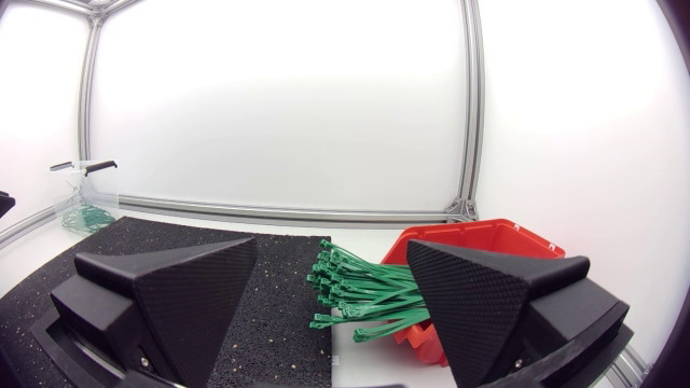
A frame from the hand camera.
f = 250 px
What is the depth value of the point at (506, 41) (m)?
0.403 m.

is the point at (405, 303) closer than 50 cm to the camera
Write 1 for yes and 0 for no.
1

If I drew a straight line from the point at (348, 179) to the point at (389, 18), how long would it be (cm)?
44.9 cm.

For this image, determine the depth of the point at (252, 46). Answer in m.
0.547 m.

